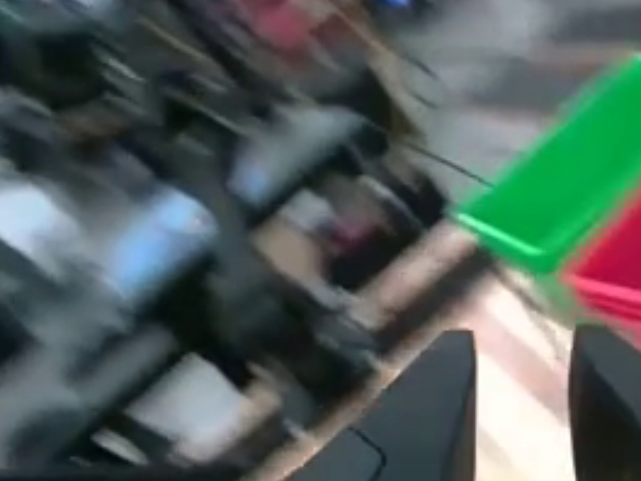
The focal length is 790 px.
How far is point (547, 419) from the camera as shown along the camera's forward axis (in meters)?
0.615

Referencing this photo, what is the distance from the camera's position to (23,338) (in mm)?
1968

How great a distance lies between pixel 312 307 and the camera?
0.844 meters

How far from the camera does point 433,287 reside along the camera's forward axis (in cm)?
90.8

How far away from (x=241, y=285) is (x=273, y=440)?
18.3 centimetres

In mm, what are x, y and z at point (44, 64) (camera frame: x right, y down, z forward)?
(-210, -137, 643)

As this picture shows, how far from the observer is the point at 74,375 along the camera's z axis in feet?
4.500

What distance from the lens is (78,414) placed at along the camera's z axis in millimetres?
1253

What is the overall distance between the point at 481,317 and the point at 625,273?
45.3 centimetres

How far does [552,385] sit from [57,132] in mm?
438

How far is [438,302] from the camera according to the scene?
888 millimetres

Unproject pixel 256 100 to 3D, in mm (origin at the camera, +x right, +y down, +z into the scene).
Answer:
(-127, -292, 1673)

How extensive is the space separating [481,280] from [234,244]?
27.6cm

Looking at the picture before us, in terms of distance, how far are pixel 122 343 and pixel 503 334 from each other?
788mm

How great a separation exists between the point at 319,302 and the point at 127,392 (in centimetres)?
52.6

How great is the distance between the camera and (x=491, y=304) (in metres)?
0.812

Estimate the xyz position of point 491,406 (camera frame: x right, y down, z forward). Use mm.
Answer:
(151, 146, 675)

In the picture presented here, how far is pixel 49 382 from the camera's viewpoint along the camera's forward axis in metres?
1.436
